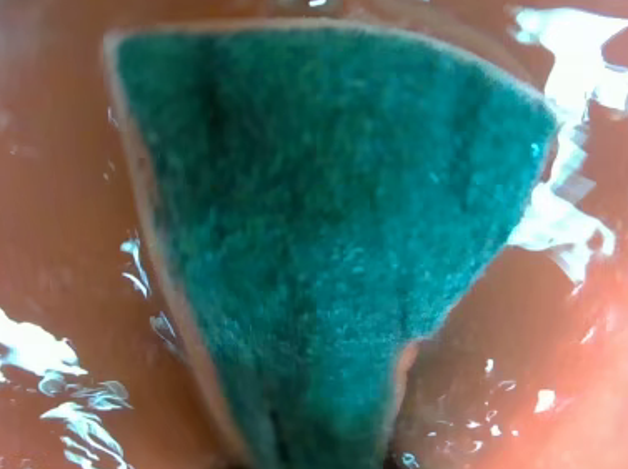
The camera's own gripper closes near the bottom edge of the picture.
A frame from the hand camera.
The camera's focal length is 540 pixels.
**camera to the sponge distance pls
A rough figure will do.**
It's roughly 7 centimetres from the lens.

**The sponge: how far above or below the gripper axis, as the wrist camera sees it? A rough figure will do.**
Around 6 centimetres up, I think.

